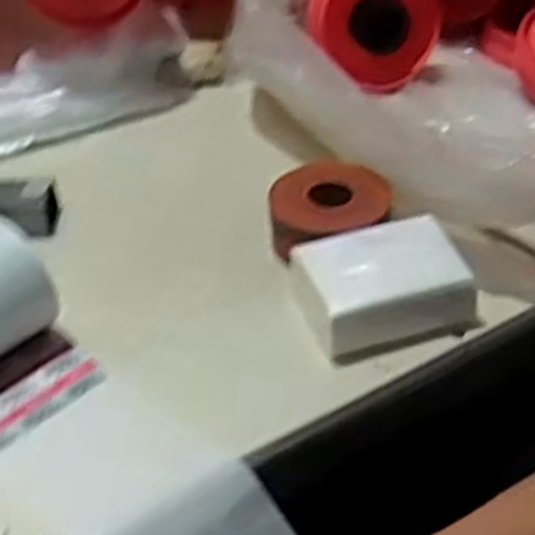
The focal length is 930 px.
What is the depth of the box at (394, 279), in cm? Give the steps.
Edge pixels: (301, 310), (468, 265)
True span ≈ 13.1 cm
Span in pixels = √((468 − 301)² + (310 − 265)²) = 173 px
Depth = focal length × true span / span in pixels = 930 × 13.1 / 173 = 70.4 cm
